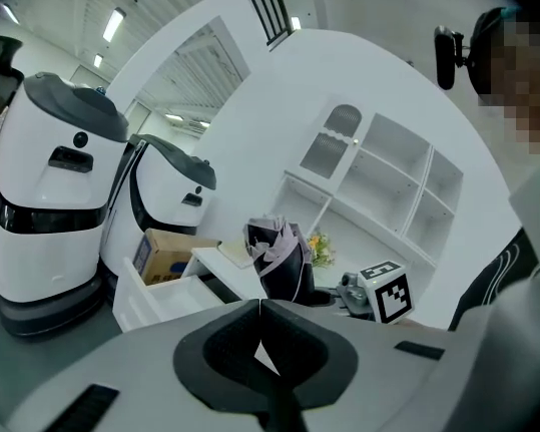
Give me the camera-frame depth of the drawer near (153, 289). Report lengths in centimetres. Roughly 37.5 centimetres.
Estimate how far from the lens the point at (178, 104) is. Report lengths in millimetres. 3875 millimetres.
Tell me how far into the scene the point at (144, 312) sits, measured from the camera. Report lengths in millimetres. I'd say 228 millimetres.
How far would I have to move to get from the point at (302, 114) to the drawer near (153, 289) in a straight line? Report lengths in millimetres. I'd say 1516 millimetres.
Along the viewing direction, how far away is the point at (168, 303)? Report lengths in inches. Looks like 17.1 inches.
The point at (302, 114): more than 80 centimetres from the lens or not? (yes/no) yes
